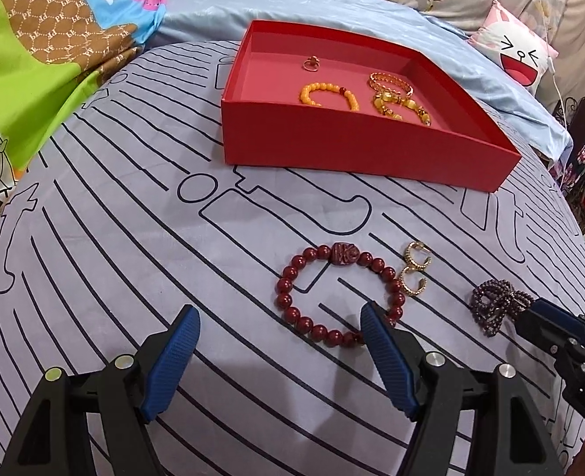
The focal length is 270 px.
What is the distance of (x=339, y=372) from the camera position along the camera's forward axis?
115 millimetres

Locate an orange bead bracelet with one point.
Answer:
[328,94]

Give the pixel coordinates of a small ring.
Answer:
(309,63)

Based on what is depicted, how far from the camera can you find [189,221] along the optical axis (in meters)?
0.146

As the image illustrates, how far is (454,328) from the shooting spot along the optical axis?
0.436 ft

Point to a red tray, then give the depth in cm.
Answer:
[348,158], 17.2 cm

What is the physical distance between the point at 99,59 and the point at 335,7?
0.551 m

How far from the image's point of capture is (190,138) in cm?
18.5

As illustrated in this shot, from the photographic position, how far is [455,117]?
24.5 cm

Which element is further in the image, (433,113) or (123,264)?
(433,113)

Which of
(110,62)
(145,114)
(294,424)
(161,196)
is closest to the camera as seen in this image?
(294,424)

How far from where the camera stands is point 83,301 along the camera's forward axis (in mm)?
109

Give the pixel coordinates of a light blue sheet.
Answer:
(476, 79)

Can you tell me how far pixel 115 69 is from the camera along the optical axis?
0.275 meters

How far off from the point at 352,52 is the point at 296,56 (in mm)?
78

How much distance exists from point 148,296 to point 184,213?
2.09 inches

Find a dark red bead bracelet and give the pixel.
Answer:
[337, 295]

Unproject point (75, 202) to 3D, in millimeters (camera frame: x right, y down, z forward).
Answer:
(-147, -24, 139)

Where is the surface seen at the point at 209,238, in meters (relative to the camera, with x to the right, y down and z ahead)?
(-0.045, 0.001, 0.142)

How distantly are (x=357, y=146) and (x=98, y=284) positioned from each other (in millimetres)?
173

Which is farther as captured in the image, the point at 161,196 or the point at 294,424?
the point at 161,196

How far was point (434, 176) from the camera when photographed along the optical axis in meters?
0.186

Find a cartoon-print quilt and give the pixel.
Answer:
[13, 57]
